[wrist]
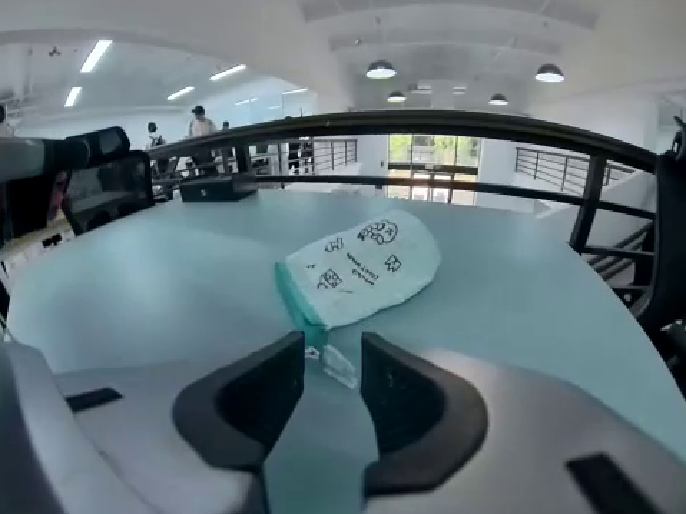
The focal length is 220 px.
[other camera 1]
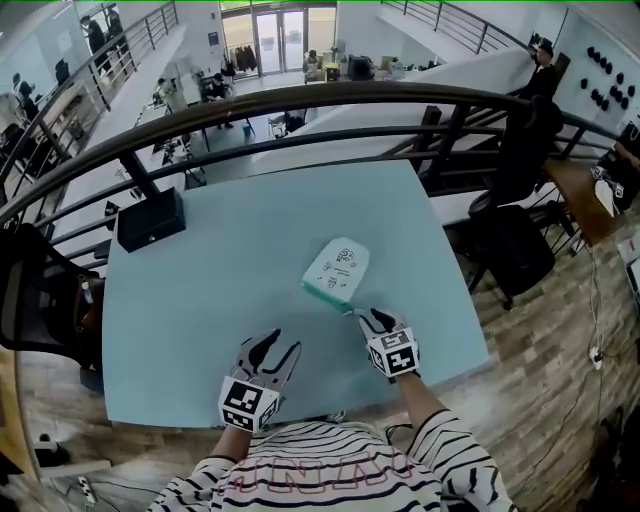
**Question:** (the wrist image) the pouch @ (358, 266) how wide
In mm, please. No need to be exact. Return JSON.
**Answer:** {"estimate_mm": 106}

